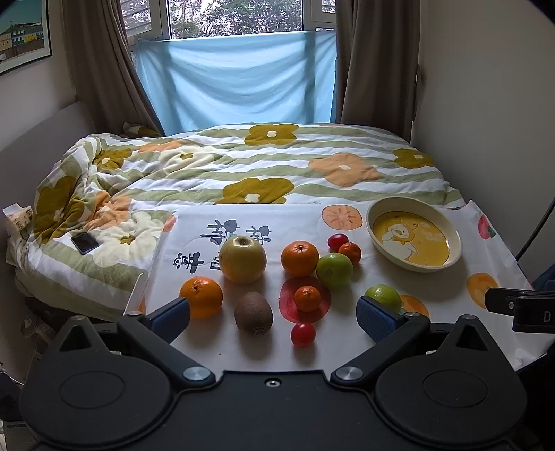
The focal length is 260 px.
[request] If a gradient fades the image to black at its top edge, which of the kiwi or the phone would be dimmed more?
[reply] The phone
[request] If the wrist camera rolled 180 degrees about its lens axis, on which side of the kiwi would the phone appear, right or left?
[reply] Right
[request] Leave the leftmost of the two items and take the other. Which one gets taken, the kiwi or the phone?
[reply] The kiwi
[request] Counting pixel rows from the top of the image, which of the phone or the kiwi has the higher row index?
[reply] The kiwi
